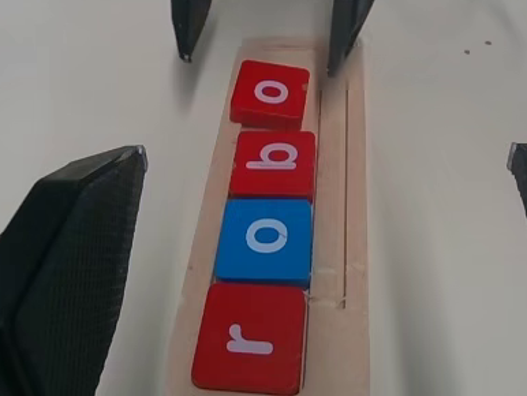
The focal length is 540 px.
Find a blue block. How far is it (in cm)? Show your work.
Position in the image: (265, 241)
Edge pixels: (220, 236), (311, 244)
Apparent size = √((311 - 220)² + (244 - 236)²) = 91 px
True size ≈ 3.1 cm
Depth = focal length · true size / apparent size = 540 · 3.1 / 91 = 18.4 cm
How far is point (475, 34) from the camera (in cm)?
26.2
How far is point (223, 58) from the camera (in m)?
0.265
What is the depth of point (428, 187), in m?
0.202
